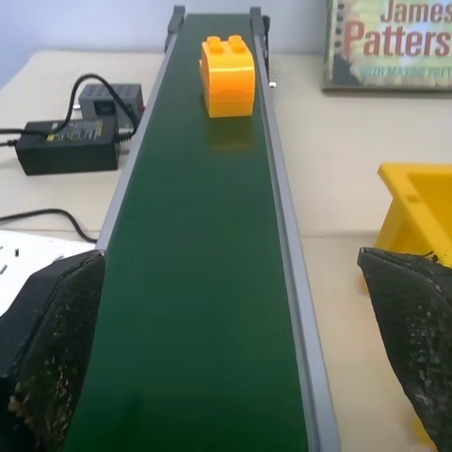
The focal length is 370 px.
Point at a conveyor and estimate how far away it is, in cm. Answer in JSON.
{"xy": [203, 283], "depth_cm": 15.7}
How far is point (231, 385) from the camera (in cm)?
12.5
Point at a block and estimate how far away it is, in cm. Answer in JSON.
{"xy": [229, 76], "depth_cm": 25.1}
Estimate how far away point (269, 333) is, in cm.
13.9
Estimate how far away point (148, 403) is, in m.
0.119
